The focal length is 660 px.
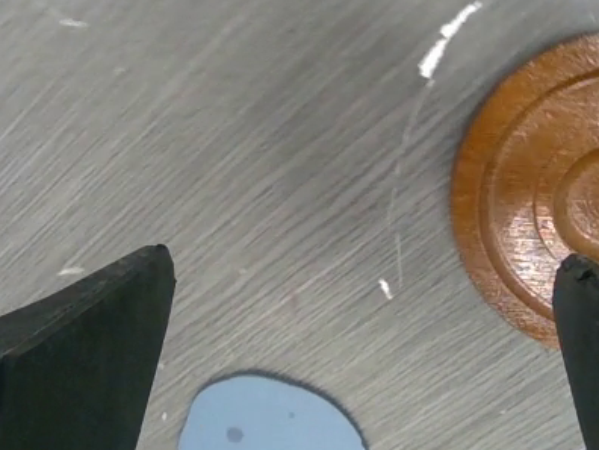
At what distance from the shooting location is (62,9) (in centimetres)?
23.4

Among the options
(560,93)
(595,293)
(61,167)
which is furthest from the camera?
(61,167)

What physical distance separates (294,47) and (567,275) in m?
0.123

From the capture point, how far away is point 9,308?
28.1cm

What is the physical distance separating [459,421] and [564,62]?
5.48 inches

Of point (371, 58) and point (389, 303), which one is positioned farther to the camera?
point (389, 303)

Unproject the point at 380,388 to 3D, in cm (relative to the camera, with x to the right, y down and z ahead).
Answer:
(3.2, 6.2, 25.2)

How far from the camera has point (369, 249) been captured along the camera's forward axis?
23.5 cm

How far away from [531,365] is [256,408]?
0.355ft

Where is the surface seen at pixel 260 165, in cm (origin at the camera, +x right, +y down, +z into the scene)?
(-1.3, -2.1, 23.5)

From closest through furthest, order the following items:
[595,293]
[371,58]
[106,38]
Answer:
[595,293] < [371,58] < [106,38]

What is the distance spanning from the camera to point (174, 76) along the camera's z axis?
0.232 meters

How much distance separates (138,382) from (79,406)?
0.026 m

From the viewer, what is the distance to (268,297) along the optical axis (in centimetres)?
25.1

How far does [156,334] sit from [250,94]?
10.6 centimetres

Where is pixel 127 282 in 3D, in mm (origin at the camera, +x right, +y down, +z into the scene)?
(-32, 11, 130)

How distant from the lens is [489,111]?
0.200 m

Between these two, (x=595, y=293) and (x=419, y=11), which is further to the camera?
(x=419, y=11)

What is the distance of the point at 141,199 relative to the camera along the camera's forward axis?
0.251 metres

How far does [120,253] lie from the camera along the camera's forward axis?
26.1 centimetres

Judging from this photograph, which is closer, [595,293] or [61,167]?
[595,293]

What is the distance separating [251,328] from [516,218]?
4.28 inches

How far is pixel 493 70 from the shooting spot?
20.4cm
